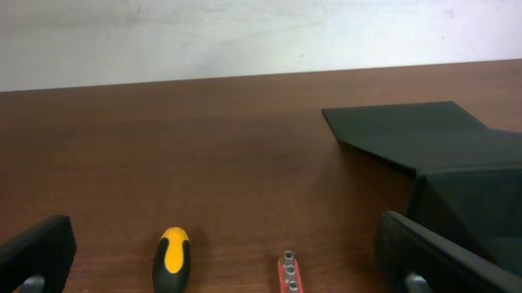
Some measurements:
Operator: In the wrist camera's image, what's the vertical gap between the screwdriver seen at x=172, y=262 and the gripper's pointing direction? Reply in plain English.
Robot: Seen from the wrist camera, the screwdriver seen at x=172, y=262 sits off the gripper axis vertically, at 136 millimetres down.
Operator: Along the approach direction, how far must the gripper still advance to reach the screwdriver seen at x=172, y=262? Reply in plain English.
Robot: Measured along the approach axis, the fingertips are short of the screwdriver seen at x=172, y=262 by 100 millimetres.
